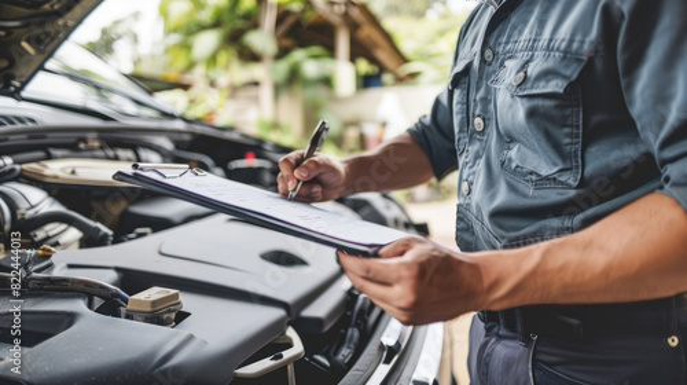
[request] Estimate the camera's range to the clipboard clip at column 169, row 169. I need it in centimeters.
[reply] The camera is 70.5 cm from the clipboard clip at column 169, row 169.
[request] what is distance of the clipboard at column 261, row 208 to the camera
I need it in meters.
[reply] Looks like 0.646 m.
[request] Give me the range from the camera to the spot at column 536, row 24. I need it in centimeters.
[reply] Looks like 66.2 cm.
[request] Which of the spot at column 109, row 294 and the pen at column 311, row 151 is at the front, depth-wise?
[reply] The spot at column 109, row 294 is nearer the lens.
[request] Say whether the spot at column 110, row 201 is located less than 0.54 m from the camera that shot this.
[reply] no
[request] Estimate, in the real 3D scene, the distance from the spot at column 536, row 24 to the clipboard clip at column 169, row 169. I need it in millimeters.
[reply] Best guess: 424 mm.
